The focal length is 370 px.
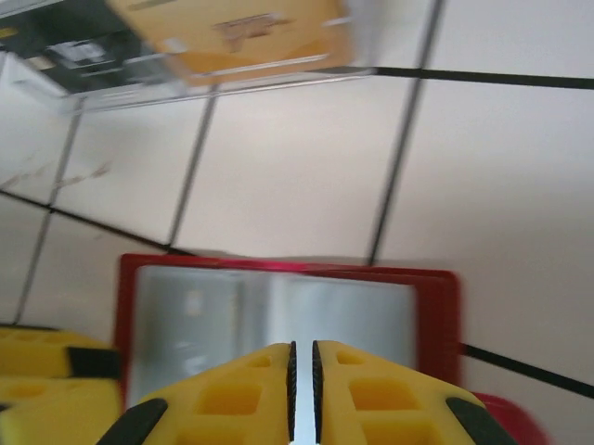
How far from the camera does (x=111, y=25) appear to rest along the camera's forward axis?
0.163m

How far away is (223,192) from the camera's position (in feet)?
0.579

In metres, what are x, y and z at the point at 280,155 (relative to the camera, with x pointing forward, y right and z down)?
(0.167, -0.007, -0.032)

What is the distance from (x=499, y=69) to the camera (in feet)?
0.447

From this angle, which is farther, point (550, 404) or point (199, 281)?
point (199, 281)

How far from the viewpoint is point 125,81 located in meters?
0.200

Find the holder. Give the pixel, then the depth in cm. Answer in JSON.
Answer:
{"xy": [278, 307], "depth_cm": 14.9}

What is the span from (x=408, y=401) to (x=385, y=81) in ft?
0.419

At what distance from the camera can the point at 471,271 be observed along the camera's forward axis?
0.131m

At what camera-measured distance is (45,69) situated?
0.660ft

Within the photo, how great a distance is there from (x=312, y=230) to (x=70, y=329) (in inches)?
6.02

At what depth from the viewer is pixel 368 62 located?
6.15 inches

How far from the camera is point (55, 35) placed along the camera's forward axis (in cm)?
17.5

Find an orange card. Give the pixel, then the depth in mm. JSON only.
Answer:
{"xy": [240, 36], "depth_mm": 152}

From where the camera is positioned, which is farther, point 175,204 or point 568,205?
point 175,204

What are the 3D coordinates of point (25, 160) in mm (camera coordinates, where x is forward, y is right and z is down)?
(241, -180, -44)

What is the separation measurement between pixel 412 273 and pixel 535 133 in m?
0.066

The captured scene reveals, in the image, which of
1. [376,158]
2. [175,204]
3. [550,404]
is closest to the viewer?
[550,404]

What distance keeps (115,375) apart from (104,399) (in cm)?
3.6
